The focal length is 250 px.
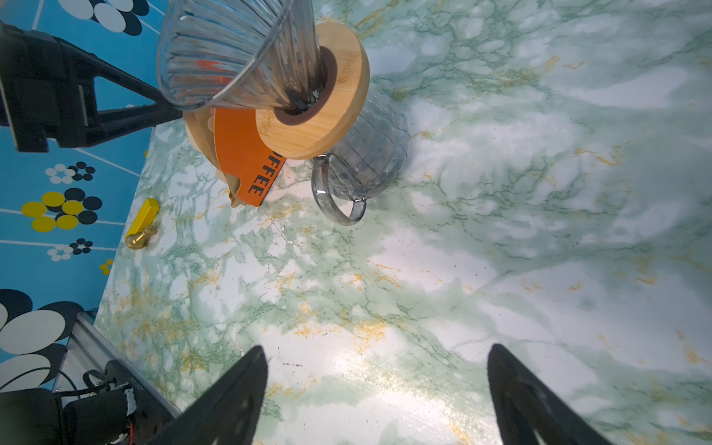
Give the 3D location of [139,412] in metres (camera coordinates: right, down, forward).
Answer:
(-0.342, 0.265, 0.357)

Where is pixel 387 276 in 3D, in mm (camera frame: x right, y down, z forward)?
(11, 54, 240)

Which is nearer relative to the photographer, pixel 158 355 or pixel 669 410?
pixel 669 410

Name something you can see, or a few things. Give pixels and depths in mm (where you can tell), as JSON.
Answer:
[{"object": "clear ribbed glass dripper", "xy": [231, 50]}, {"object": "jug", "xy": [366, 154], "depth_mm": 210}]

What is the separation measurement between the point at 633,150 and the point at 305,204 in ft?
0.991

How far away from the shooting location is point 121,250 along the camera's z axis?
1.658 ft

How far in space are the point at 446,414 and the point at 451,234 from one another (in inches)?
5.27

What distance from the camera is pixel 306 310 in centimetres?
27.4

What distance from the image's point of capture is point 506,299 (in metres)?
0.193

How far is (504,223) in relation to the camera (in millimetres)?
204

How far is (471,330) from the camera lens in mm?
200

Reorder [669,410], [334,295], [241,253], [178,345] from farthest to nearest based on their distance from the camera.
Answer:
[178,345] > [241,253] > [334,295] > [669,410]

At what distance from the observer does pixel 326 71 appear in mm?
175

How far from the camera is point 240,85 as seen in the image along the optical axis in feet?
0.365

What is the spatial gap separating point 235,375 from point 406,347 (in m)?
0.171

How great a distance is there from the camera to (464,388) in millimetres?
194

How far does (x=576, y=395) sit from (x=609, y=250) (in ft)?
0.312

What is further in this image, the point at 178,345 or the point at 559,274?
the point at 178,345
